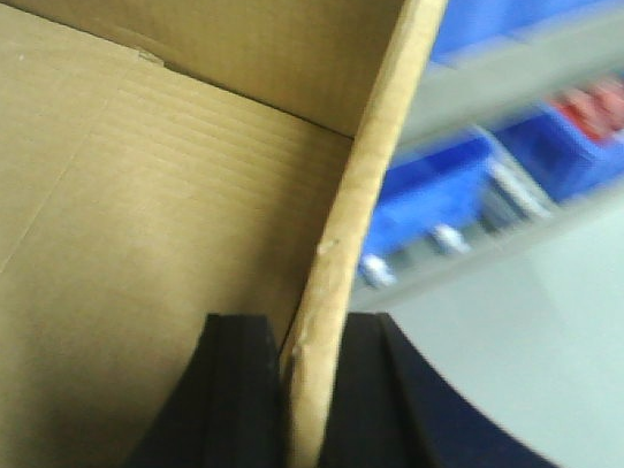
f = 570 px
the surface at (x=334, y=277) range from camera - 4 inches
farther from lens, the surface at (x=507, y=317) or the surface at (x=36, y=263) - The surface at (x=507, y=317)
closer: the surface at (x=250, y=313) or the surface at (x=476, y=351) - The surface at (x=250, y=313)
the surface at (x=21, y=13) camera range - 13 inches
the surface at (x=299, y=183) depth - 12 inches
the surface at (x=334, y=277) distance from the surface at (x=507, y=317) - 51 inches
